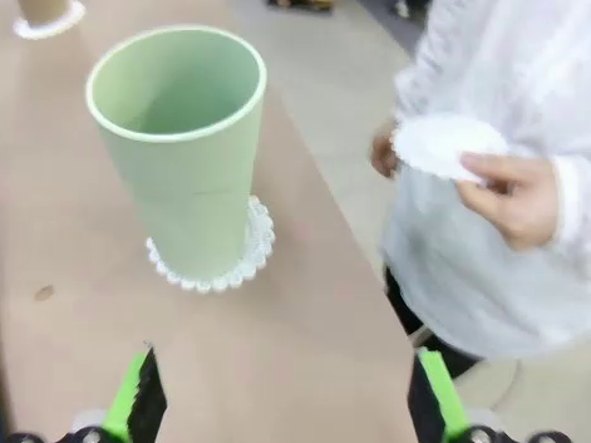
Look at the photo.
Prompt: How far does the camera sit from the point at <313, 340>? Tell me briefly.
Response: Maybe 0.302 meters.

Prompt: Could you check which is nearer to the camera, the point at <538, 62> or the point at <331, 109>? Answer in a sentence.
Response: That's the point at <538, 62>.

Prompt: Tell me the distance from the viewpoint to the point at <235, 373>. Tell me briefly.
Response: 0.285 meters or so.

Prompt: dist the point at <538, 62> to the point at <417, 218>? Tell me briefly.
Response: Looks like 0.252 meters.

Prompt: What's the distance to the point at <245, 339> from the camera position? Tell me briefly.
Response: 0.299 meters or so.

